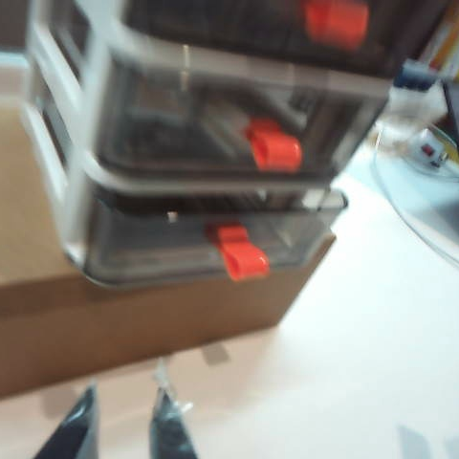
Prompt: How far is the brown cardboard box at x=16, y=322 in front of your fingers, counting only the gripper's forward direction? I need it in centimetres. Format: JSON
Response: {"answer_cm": 8.4}

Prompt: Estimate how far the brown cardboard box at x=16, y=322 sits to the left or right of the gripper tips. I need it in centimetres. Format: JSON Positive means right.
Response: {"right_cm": -6.0}

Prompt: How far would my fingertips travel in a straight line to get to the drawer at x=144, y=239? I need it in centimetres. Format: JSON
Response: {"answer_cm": 9.9}

